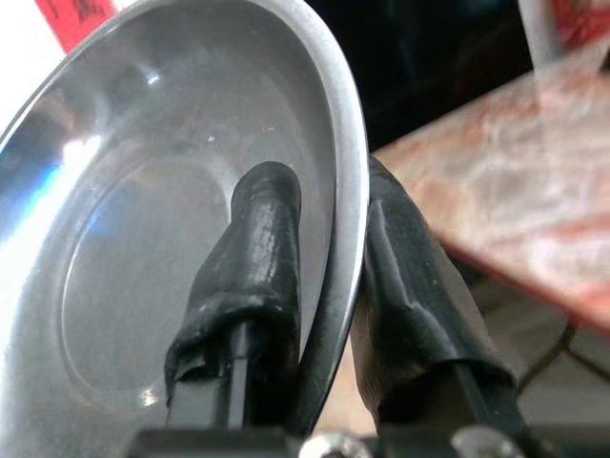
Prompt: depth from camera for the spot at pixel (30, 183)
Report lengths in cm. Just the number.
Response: 17.4

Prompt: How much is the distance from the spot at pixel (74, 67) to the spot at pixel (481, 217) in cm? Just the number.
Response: 34.9

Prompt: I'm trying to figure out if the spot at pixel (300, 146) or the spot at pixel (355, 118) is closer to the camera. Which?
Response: spot at pixel (355, 118)

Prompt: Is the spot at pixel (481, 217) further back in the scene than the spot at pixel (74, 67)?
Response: Yep

